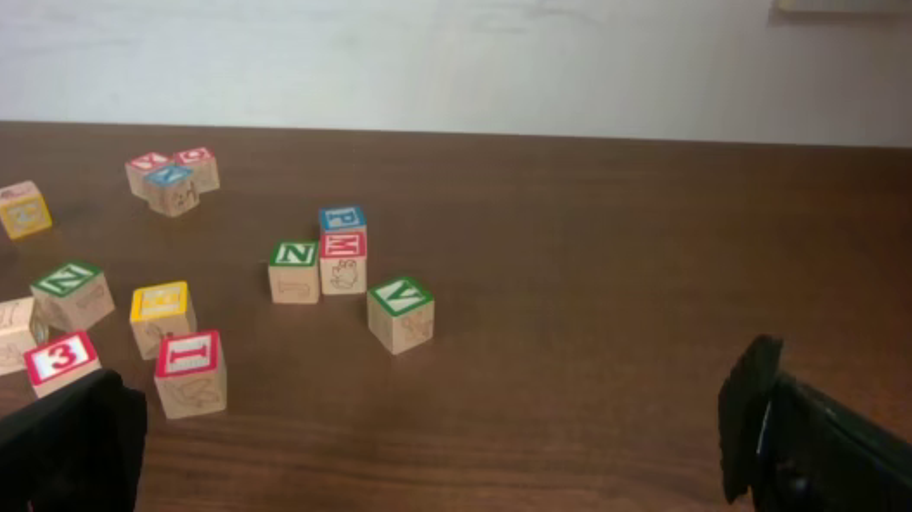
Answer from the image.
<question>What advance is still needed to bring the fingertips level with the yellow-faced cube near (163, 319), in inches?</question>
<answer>7.4 in</answer>
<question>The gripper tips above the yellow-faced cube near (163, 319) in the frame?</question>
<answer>No</answer>
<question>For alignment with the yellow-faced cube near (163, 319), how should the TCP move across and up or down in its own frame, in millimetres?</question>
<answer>Left by 137 mm, down by 122 mm</answer>
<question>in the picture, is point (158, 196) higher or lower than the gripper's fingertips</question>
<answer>Higher</answer>
